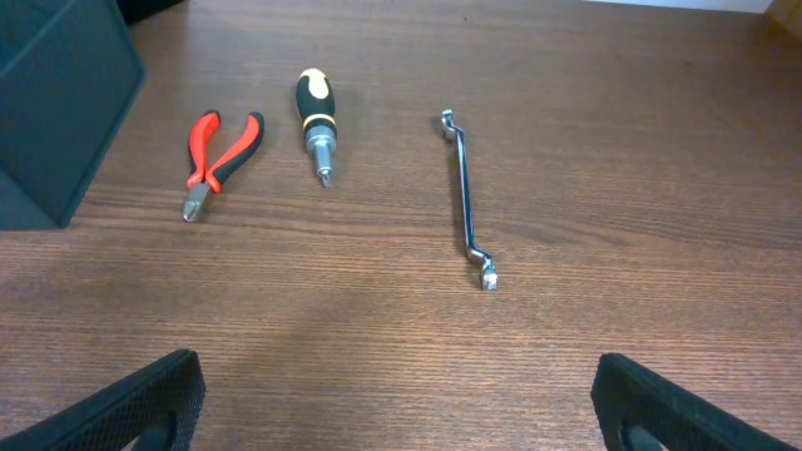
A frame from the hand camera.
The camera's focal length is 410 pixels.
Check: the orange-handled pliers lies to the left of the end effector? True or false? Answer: true
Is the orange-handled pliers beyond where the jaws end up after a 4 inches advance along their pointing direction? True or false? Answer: true
